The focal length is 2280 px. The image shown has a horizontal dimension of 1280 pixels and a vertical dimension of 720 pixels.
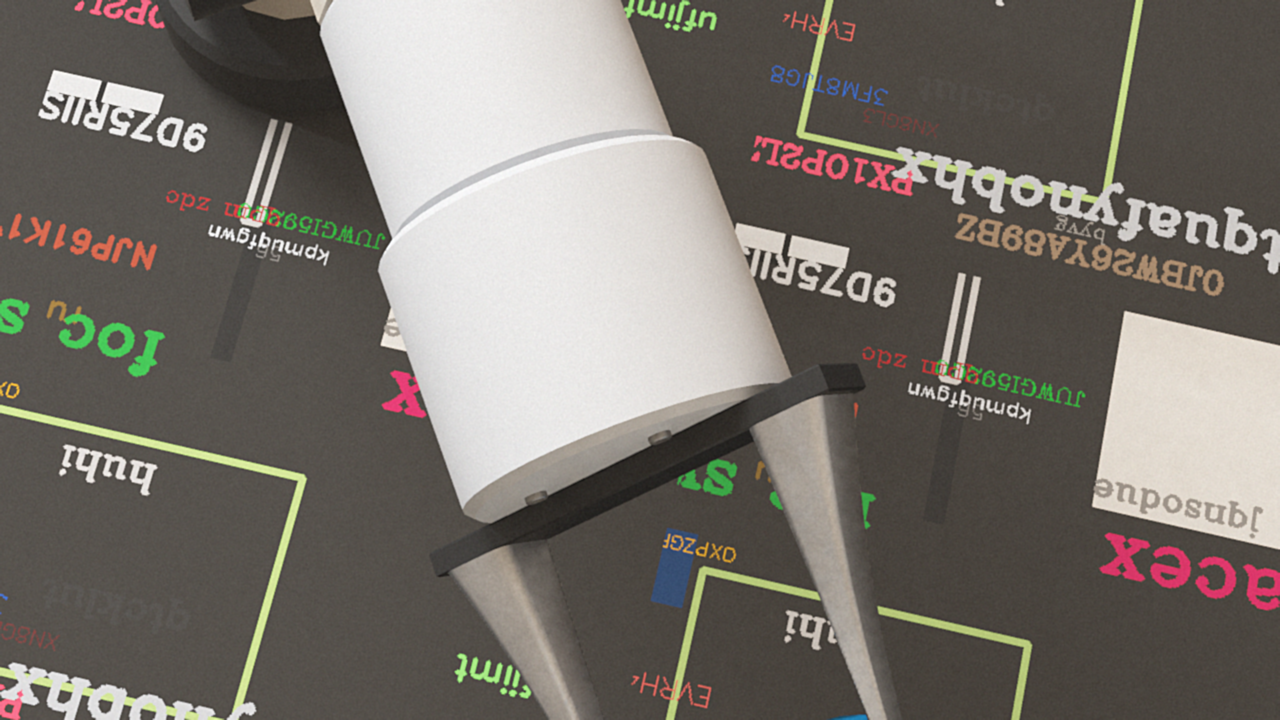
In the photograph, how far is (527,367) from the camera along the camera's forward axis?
0.46m

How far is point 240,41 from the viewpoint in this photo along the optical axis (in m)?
0.84

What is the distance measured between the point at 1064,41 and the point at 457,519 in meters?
0.30

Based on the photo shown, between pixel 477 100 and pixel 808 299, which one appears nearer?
pixel 477 100

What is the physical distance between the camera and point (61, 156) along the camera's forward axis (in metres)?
0.86

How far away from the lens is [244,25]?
2.756 ft

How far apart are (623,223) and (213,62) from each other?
413mm

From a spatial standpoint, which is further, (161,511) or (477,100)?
(161,511)

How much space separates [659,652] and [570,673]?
311 millimetres

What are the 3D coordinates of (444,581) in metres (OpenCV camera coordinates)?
(-0.070, 0.079, 0.812)

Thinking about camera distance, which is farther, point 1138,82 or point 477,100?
point 1138,82

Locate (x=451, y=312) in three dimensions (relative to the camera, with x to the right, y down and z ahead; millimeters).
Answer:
(-39, -10, 470)

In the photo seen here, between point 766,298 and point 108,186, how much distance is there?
0.821 feet

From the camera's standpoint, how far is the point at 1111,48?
88.9cm

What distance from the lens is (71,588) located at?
80.7 centimetres

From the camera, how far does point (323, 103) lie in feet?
2.82

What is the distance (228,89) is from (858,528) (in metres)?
0.46

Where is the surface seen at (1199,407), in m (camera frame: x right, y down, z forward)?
(0.207, 0.018, 0.844)

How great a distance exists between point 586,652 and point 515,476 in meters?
0.35

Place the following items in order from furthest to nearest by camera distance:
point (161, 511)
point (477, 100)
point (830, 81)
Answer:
point (830, 81), point (161, 511), point (477, 100)

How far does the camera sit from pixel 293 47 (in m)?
0.84

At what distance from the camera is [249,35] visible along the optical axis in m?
0.84

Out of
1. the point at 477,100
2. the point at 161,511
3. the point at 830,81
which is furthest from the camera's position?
the point at 830,81
